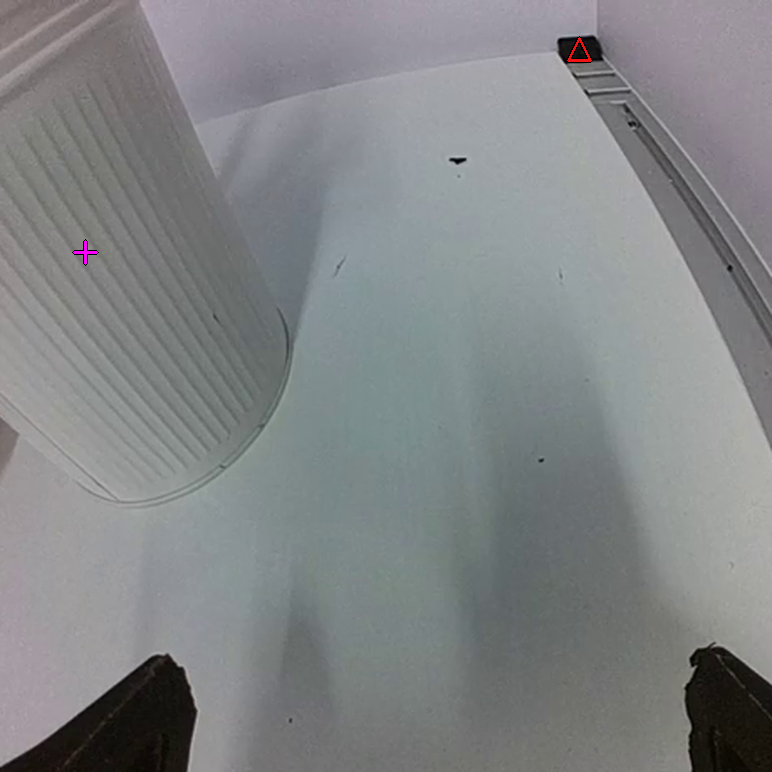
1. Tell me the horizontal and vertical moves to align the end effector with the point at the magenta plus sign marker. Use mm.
Left 81mm / up 69mm.
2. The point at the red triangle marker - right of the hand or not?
Yes.
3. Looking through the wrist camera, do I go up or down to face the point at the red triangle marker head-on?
Up.
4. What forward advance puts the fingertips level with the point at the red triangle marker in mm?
Approx. 376mm.
